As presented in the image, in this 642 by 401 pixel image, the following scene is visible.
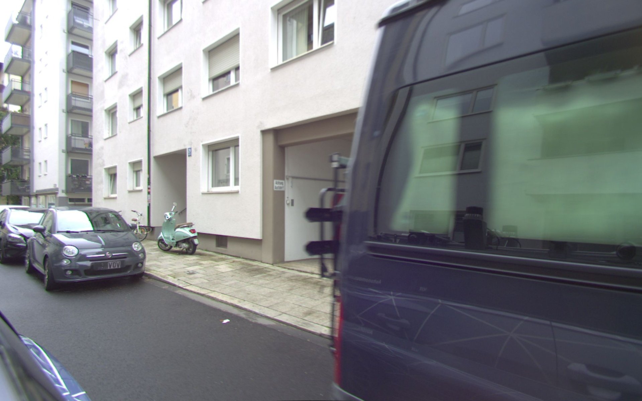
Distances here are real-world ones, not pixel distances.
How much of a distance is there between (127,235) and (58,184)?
71.4ft

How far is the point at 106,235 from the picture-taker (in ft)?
21.4

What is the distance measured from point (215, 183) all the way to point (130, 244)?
4096mm

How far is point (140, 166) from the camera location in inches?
544

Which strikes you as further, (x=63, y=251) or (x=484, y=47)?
(x=63, y=251)

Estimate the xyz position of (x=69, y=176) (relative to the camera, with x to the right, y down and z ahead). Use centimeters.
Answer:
(-1702, -150, 2299)

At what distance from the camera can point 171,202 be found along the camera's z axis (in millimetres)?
12992

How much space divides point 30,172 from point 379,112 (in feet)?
128

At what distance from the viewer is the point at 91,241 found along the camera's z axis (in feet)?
19.9

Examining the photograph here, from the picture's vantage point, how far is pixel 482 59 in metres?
1.09

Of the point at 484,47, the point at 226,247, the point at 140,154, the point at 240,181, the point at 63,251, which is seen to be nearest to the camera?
the point at 484,47

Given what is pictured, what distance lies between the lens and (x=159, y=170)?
1268cm

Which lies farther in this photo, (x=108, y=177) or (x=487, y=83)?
(x=108, y=177)

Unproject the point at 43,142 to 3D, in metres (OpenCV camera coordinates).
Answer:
(-21.58, -4.38, 26.43)

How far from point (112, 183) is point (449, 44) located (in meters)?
18.9

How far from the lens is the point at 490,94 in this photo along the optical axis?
1113 mm

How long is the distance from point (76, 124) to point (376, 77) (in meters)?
29.5

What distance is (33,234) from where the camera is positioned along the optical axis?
725 centimetres

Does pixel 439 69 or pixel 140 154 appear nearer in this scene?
pixel 439 69

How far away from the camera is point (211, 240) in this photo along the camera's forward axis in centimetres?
975

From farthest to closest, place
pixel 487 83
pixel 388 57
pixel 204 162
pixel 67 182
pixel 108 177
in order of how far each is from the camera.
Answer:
pixel 67 182 → pixel 108 177 → pixel 204 162 → pixel 388 57 → pixel 487 83

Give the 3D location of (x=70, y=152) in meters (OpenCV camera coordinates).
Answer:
(-16.91, -3.11, 22.96)

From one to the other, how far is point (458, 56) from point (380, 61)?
0.34m
